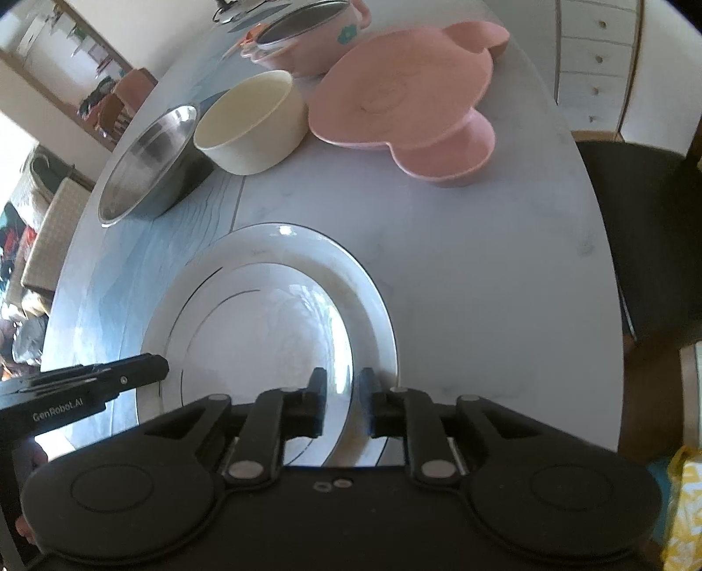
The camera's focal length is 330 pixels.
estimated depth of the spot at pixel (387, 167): 239 mm
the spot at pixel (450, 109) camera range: 226 mm
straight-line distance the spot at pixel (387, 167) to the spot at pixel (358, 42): 204 mm
